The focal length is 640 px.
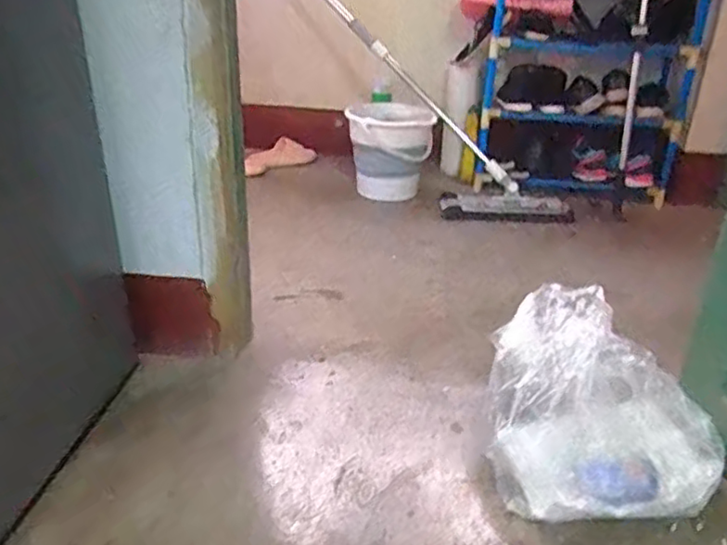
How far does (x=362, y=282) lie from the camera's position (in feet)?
4.499

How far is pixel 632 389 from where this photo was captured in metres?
0.853

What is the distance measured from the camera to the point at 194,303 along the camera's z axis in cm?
106.8

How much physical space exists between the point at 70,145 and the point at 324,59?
3.856 ft

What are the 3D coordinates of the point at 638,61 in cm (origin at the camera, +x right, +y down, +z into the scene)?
(64.3, -49.3, 150.4)

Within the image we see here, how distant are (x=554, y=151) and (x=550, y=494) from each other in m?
1.115

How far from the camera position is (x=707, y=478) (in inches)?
32.27

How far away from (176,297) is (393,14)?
116.7cm

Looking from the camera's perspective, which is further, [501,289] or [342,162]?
[342,162]

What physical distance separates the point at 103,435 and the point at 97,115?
0.476 meters

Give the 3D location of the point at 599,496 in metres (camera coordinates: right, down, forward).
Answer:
(0.296, 0.281, 0.807)

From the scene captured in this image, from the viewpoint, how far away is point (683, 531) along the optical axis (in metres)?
0.799

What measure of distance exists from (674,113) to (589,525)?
1.138 metres

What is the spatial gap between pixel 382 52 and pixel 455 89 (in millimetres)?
232

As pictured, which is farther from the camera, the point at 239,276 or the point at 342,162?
the point at 342,162

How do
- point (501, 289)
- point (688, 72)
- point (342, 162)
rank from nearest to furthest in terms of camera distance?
1. point (501, 289)
2. point (688, 72)
3. point (342, 162)

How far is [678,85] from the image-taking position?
1.535m

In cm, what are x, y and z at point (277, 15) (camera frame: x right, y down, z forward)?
(-24.7, -74.1, 185.2)

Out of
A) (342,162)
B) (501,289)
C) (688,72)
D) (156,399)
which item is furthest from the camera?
(342,162)

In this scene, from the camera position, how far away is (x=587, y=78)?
5.274 feet

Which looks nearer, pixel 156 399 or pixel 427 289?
pixel 156 399

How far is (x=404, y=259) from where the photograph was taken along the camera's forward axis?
1.470m

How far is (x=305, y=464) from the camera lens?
91.2cm
